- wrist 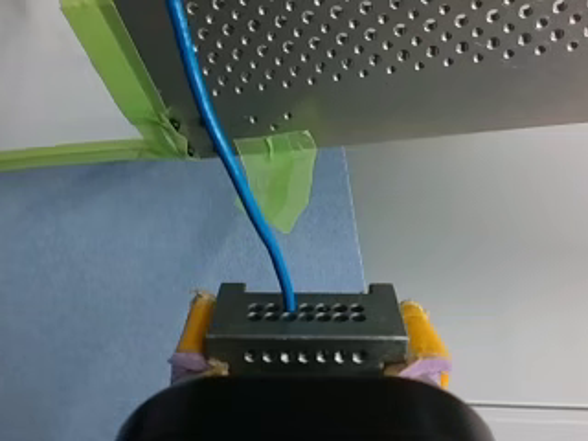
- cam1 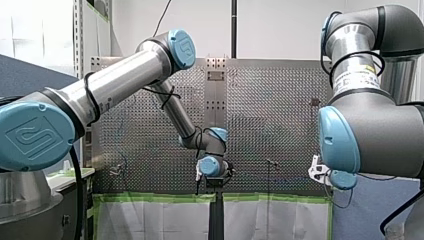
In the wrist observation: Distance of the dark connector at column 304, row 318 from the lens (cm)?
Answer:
11.7 cm
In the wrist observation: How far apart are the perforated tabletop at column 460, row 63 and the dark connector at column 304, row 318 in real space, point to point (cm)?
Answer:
32.9 cm
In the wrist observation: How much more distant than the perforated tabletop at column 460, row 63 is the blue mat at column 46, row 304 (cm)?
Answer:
32.2 cm
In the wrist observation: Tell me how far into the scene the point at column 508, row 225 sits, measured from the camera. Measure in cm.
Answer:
65.2 cm
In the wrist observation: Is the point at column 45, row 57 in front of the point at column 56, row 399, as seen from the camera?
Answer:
yes
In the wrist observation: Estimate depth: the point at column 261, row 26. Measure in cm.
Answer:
40.1 cm
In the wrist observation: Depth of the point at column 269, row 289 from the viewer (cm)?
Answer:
70.2 cm
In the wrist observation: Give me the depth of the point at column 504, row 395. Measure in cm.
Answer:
74.4 cm
